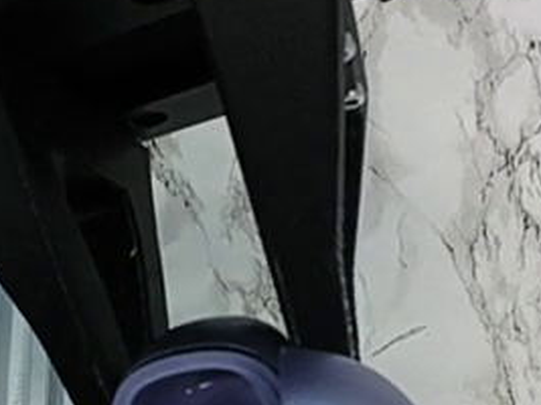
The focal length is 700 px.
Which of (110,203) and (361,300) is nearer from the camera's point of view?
(110,203)

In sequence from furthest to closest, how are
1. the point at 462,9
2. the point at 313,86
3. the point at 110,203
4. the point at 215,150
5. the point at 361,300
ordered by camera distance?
the point at 462,9 → the point at 215,150 → the point at 361,300 → the point at 110,203 → the point at 313,86

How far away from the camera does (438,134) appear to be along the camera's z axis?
0.355 m

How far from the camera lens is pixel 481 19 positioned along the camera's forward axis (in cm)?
38.2

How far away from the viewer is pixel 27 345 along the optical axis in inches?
12.92

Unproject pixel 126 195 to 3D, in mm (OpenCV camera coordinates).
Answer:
(-28, -2, 134)

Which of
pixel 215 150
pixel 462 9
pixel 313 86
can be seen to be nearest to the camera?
pixel 313 86

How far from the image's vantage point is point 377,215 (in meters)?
0.341

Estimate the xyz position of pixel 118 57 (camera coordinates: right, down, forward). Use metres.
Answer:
(-0.027, -0.027, 0.123)

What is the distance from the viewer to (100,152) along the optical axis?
0.125 m

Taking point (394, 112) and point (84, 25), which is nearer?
point (84, 25)

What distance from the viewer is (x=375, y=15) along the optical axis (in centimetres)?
38.7

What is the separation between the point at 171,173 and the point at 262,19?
27.3cm

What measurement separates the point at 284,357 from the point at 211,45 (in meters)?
0.040

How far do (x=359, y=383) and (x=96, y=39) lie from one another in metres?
0.068

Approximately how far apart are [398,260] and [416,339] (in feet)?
0.128

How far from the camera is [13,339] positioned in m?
0.330

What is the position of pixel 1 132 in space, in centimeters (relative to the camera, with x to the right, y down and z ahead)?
(-3.8, -1.1, 9.4)

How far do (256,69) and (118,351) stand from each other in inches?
1.89

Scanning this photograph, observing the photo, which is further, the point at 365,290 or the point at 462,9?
the point at 462,9

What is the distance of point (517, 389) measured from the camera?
304 mm

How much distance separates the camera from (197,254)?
33.9 centimetres

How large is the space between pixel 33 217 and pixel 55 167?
1.1 centimetres
